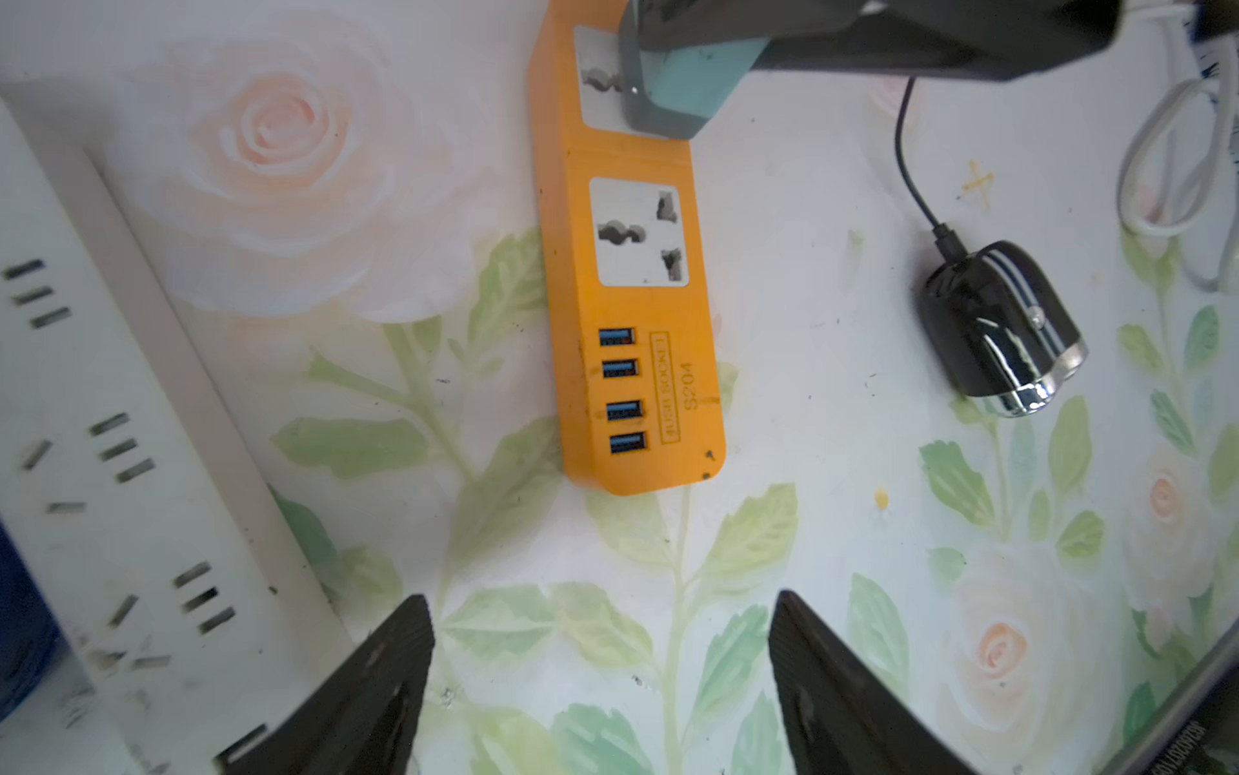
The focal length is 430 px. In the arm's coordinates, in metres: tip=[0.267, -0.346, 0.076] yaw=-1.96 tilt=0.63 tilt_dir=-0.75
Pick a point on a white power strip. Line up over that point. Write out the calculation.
White power strip: at (101, 469)
Spot straight below the gripper: (561, 543)
Offset right in the picture ≈ -0.118 m
Offset up in the picture ≈ 0.030 m
Picture right, in the arm's axes = (cos(yaw), sin(yaw)) = (cos(-1.96), sin(-1.96)) = (-0.379, -0.925)
Picture up, in the arm's axes = (-sin(yaw), cos(yaw)) = (0.925, -0.379)
Move = offset right · picture right + offset up · picture up = -0.118 · (-0.379, -0.925) + 0.030 · (0.925, -0.379) = (0.072, 0.098) m
Target = tip + move = (0.267, -0.346) + (0.072, 0.098) = (0.339, -0.248) m
Length of the move = √(0.072² + 0.098²) = 0.122 m
Lined up before moving (within 0.02 m)? 0.122 ≥ 0.02, so no
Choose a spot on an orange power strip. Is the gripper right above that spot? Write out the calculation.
Orange power strip: at (636, 301)
Spot straight below the gripper: (561, 543)
Offset right in the picture ≈ 0.018 m
Offset up in the picture ≈ 0.077 m
Picture right, in the arm's axes = (cos(yaw), sin(yaw)) = (cos(-1.96), sin(-1.96)) = (-0.379, -0.925)
Picture up, in the arm's axes = (-sin(yaw), cos(yaw)) = (0.925, -0.379)
Move = offset right · picture right + offset up · picture up = 0.018 · (-0.379, -0.925) + 0.077 · (0.925, -0.379) = (0.064, -0.046) m
Target = tip + move = (0.267, -0.346) + (0.064, -0.046) = (0.331, -0.392) m
Length of the move = √(0.064² + (-0.046)²) = 0.079 m
Lined up (within 0.02 m)? 0.079 ≥ 0.02, so no
